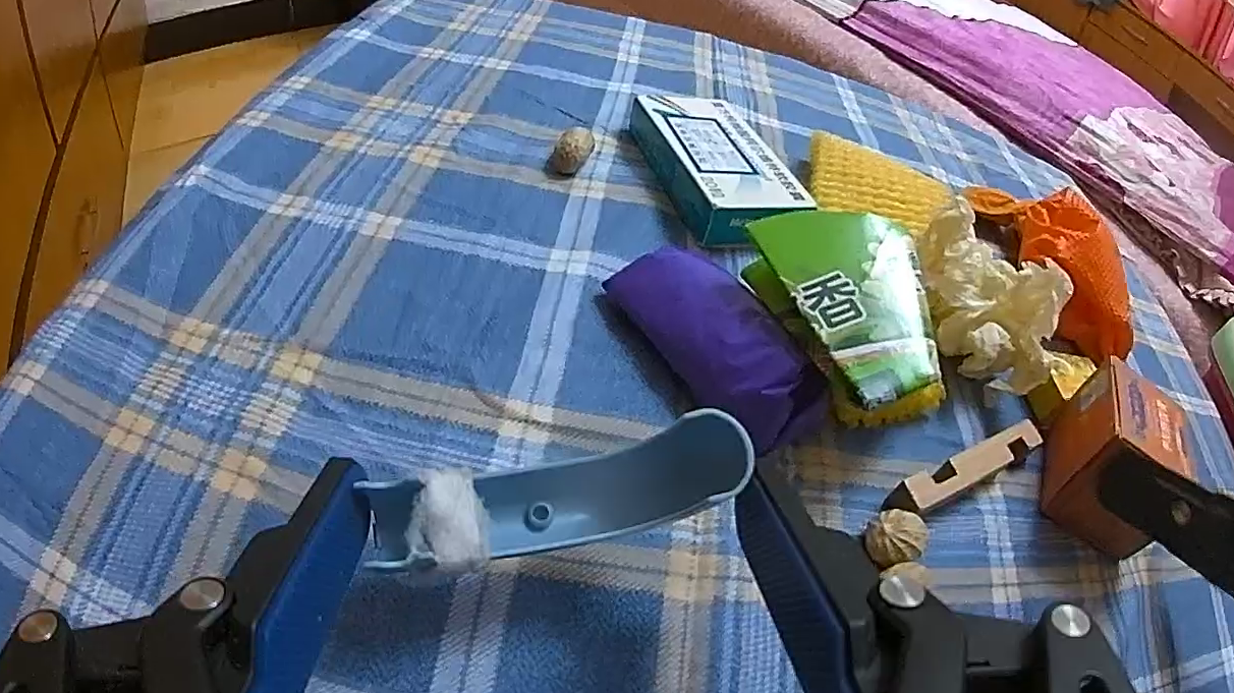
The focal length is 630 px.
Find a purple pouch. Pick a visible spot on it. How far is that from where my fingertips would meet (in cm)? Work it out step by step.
Where the fingertips would meet: at (557, 467), depth ≈ 13.1 cm
Purple pouch: at (720, 341), depth ≈ 16.9 cm
Forward = object depth - fingertip depth = 16.9 - 13.1 = 3.8 cm
Right of the fingertips ≈ 4.5 cm
Down from the fingertips ≈ -2.5 cm
Distance = √(forward² + right² + down²) = √(3.8² + 4.5² + (-2.5)²) = 6.4 cm
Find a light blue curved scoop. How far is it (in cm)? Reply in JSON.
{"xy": [551, 506], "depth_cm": 11.9}
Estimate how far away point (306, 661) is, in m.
0.072
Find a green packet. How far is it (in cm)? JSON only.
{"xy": [845, 268], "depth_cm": 16.0}
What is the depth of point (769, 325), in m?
0.169
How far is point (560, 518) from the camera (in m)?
0.119
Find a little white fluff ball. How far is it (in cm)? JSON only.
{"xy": [449, 524], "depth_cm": 10.6}
